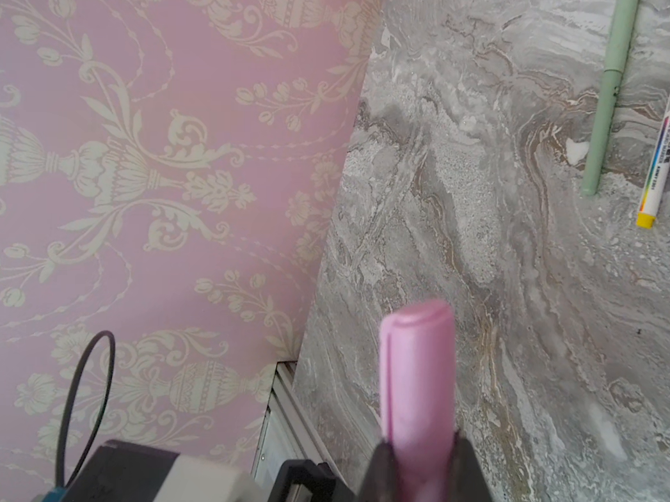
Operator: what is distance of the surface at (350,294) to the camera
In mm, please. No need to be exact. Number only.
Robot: 567
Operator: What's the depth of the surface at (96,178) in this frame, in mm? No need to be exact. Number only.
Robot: 592
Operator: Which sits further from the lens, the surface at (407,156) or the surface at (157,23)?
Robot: surface at (157,23)
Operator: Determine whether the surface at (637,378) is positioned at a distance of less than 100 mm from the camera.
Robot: no
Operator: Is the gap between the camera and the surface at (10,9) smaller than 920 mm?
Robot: yes
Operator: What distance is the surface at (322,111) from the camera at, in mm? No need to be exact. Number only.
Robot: 671
